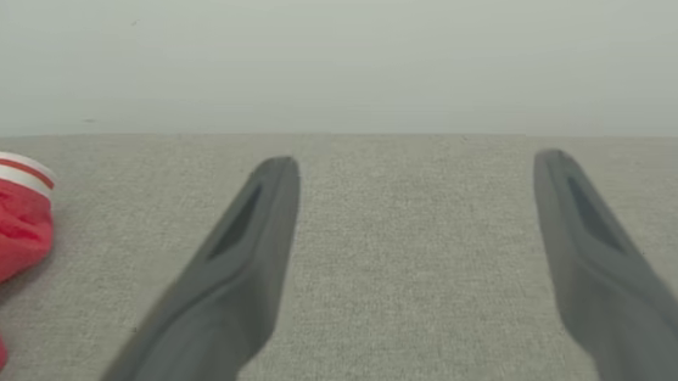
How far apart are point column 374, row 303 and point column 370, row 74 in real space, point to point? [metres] Roughly 0.362 m.
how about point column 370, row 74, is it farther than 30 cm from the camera yes
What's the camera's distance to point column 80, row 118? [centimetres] Depth: 66.5 cm.
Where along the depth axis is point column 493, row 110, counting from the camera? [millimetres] Looks like 627 mm.
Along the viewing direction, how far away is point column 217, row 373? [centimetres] Approximately 7.9 cm.
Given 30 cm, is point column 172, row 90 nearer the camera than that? no
